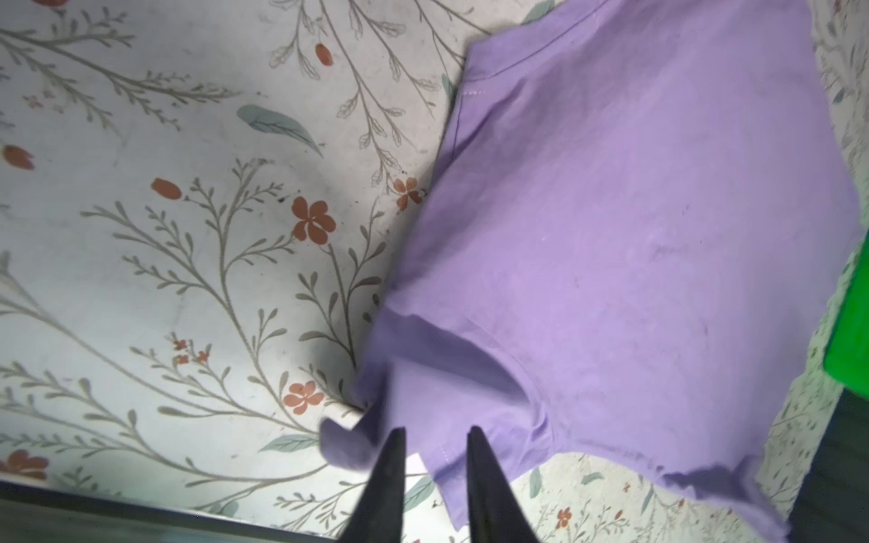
Prompt: From this vantage point, how far off is the lavender cloth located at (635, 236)?
1) 217 mm 2) 335 mm 3) 519 mm
Response: 1

Prompt: To center the gripper on the lavender cloth, go left or right?
1) right 2) left
Response: 1

Prompt: On the wrist camera, does the arm need to shift up or down to be pointed dead at the lavender cloth?
1) up 2) down
Response: 1

